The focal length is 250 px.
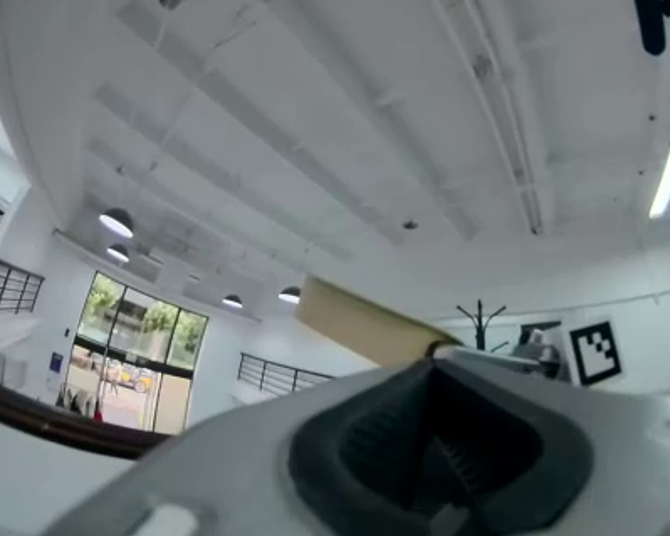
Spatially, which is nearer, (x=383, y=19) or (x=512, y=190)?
(x=383, y=19)

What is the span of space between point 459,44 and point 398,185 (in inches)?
89.25

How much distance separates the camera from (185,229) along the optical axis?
5.981 metres

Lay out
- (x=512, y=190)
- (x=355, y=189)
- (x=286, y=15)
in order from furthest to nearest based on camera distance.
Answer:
(x=355, y=189) > (x=512, y=190) > (x=286, y=15)

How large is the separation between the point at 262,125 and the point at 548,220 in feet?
13.985

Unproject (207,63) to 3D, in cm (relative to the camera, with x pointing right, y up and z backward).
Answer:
(-162.7, 222.4, -238.0)

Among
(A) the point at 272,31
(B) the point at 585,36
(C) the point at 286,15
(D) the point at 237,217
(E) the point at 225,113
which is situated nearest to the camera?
(B) the point at 585,36

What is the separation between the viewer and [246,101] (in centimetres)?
279.9

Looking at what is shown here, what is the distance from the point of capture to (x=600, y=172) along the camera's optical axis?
1.823 m

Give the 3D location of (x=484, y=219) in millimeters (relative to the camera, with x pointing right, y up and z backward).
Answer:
(2397, 773, -3564)

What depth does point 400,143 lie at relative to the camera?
2.643 meters

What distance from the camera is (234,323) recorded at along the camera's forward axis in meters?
8.049

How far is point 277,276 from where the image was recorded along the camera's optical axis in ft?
23.868

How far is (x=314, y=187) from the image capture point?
397.0 cm

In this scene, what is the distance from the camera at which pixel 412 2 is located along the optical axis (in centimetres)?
130.5

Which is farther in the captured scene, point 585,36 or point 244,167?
point 244,167

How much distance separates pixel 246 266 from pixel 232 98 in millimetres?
4699

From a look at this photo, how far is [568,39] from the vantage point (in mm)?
923

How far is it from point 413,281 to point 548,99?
3.633 m

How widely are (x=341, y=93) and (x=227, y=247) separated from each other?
16.764 ft

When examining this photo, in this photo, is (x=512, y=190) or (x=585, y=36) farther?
(x=512, y=190)

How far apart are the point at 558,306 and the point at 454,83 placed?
3.280 metres

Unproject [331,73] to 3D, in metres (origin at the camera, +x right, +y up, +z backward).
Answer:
(-0.135, 1.778, -1.993)
